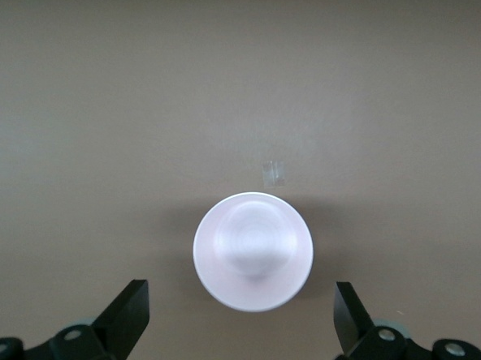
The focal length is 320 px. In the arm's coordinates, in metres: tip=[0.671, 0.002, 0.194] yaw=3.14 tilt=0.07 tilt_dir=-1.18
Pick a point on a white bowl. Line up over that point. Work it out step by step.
White bowl: at (253, 242)
Spot straight below the gripper: (257, 225)
Gap right in the image ≈ -0.004 m
Gap up in the image ≈ -0.017 m
Image right, in the arm's axes = (cos(yaw), sin(yaw)) = (cos(3.14), sin(3.14)) = (-1.000, 0.002)
Image up, in the arm's axes = (-sin(yaw), cos(yaw)) = (-0.002, -1.000)
Move = gap right × image right + gap up × image up = -0.004 × (-1.000, 0.002) + (-0.017) × (-0.002, -1.000) = (0.004, 0.017) m
New position = tip + move = (0.671, 0.002) + (0.004, 0.017) = (0.675, 0.019) m
Distance to move = √(0.004² + 0.017²) = 0.017 m
Lined up already (within 0.02 m)? 0.017 < 0.02, so yes
